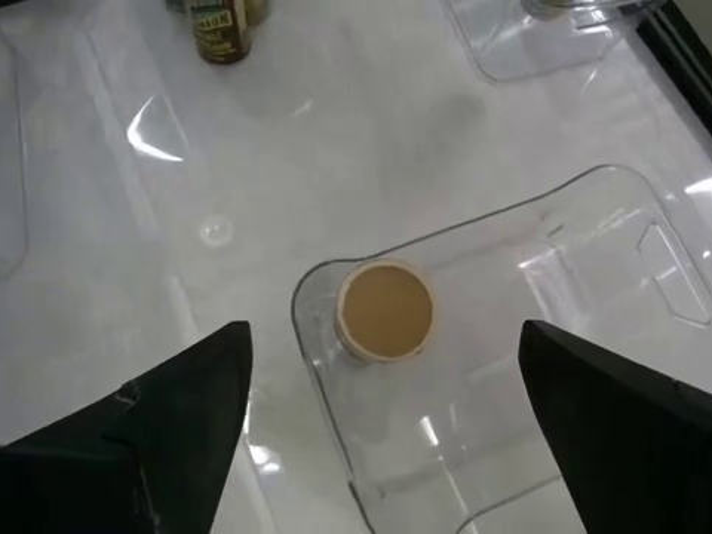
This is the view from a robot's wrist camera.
Has the spot at pixel (588, 155) got more than 70 cm of space between it and the camera? True or false?
Answer:
false
Which has the lower depth value, the spot at pixel (460, 86) or the tan-lidded jar at (386, 312)?
Answer:
The tan-lidded jar at (386, 312) is nearer the lens.
How far from the tan-lidded jar at (386, 312) is the spot at pixel (460, 86) (cm)?
Answer:
I'd say 27.9 cm.
quick q: the spot at pixel (350, 407) farther from cam than the spot at pixel (309, 104)? True or false?
Answer:
false
Give me the direct distance from the spot at pixel (350, 407) to the spot at pixel (120, 254). [cm]
Answer:
My estimate is 22.1 cm.
How far does the spot at pixel (141, 255) lie from the point of view of this shot (cm)?
Answer:
Approximately 38.8 cm.
